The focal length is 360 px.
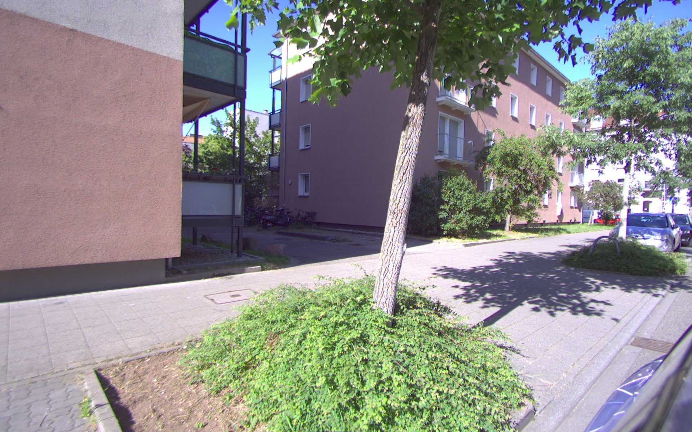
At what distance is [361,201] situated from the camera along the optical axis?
58.9ft

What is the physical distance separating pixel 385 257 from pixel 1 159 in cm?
802

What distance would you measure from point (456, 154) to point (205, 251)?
1340 centimetres

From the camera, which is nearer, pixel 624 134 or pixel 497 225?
pixel 624 134

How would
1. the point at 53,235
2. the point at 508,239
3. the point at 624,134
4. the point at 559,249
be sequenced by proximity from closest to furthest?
the point at 53,235, the point at 624,134, the point at 559,249, the point at 508,239

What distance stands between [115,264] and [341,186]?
1397 cm

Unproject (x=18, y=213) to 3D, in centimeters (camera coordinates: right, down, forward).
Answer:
(-430, 2, 477)

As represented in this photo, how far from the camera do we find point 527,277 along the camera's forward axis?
7730mm

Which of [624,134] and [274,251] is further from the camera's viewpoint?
[624,134]

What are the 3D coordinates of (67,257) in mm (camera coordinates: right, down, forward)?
(-3927, 627, 5139)

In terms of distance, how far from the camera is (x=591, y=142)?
947cm

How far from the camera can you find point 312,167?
20872 millimetres

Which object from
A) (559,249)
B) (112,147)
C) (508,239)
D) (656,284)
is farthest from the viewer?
(508,239)

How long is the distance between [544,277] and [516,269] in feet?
2.85

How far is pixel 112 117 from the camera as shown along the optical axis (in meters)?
5.47

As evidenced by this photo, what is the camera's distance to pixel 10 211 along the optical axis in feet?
15.5

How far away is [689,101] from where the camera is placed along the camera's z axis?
29.4ft

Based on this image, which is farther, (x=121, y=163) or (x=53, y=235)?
(x=121, y=163)

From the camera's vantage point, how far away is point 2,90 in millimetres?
4646

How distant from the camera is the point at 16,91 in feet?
15.5

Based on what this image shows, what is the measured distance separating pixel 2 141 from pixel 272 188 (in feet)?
65.4

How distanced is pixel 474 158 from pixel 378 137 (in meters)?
6.47

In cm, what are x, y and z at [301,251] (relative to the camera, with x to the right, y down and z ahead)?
(-123, 117, 1086)
